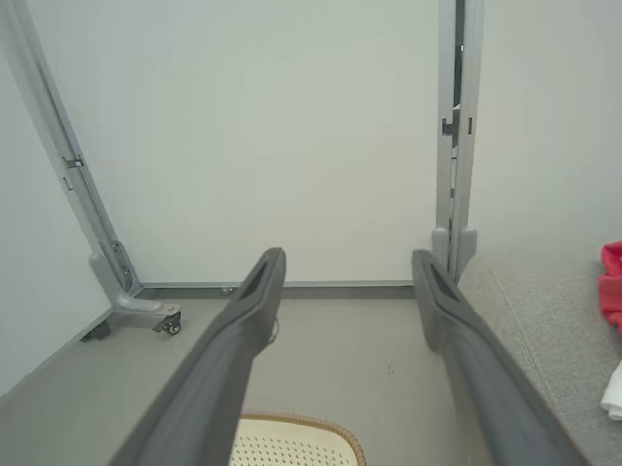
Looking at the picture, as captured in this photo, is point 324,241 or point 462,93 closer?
point 462,93

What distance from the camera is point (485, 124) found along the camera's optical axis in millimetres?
656

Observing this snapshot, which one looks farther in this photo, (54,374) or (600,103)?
(54,374)

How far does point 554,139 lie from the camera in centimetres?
63.3

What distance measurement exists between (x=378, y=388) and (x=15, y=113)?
993mm

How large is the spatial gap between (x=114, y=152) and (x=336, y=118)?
24.09 inches

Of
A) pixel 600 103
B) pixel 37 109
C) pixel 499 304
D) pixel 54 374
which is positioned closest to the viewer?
pixel 499 304

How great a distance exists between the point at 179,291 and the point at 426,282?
111.1 centimetres

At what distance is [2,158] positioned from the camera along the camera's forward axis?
0.701 meters

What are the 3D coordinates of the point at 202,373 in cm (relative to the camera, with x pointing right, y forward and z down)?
(-2.2, 6.7, 2.9)

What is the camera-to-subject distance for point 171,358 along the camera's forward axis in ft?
2.769

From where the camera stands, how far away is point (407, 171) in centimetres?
73.9

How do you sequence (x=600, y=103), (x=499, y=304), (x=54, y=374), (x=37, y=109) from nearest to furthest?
(x=499, y=304), (x=600, y=103), (x=37, y=109), (x=54, y=374)

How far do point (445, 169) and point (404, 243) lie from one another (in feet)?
0.698

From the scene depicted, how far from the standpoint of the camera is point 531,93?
0.610 meters

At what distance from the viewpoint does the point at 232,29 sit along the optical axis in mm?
691

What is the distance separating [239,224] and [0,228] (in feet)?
1.655

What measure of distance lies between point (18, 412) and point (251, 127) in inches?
34.37

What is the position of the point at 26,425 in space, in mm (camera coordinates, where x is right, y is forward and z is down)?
(-641, 729, 434)

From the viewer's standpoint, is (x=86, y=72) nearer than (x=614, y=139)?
No

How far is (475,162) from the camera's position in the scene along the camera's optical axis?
2.272 ft

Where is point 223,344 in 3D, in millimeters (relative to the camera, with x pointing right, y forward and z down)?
(-20, 75, 26)

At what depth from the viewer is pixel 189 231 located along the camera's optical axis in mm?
947
